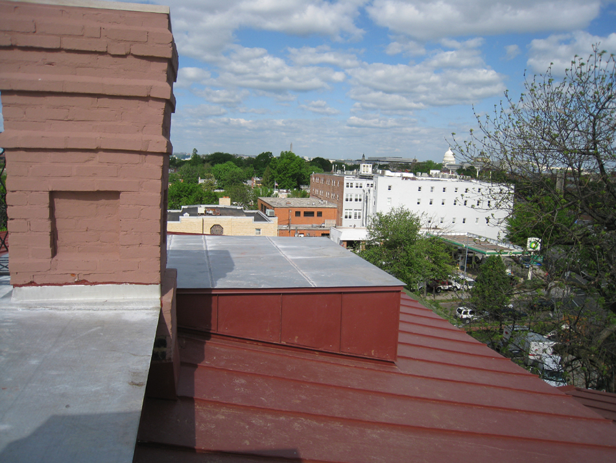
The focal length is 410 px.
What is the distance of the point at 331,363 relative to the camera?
571 centimetres

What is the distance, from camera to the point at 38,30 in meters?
3.18

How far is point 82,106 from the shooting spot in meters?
3.28

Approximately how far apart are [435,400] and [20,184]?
201 inches

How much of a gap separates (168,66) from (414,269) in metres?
27.2

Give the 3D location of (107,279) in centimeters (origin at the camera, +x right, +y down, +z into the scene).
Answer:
(-168, 40, 346)

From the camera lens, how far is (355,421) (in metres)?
4.32

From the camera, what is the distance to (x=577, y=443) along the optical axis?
5.05m

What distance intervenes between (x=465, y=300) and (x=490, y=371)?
25.3ft

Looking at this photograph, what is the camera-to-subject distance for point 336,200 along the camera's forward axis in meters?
52.2

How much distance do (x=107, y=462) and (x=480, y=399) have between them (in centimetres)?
524

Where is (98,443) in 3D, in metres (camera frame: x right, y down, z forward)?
(-0.93, 0.94, 1.83)

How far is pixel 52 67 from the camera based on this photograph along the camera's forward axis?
3225 millimetres

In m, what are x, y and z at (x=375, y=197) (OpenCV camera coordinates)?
(7.54, -3.79, 46.19)

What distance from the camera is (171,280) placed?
13.1 feet

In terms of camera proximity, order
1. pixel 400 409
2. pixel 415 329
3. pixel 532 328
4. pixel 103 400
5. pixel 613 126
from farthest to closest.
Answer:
pixel 532 328, pixel 613 126, pixel 415 329, pixel 400 409, pixel 103 400

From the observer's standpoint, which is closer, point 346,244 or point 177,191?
point 346,244

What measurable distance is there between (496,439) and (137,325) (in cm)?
413

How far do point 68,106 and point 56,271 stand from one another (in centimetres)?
133

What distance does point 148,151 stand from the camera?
11.1 feet

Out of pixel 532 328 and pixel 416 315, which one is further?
pixel 532 328

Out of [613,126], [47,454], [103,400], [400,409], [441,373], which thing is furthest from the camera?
[613,126]

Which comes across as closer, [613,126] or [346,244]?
[613,126]
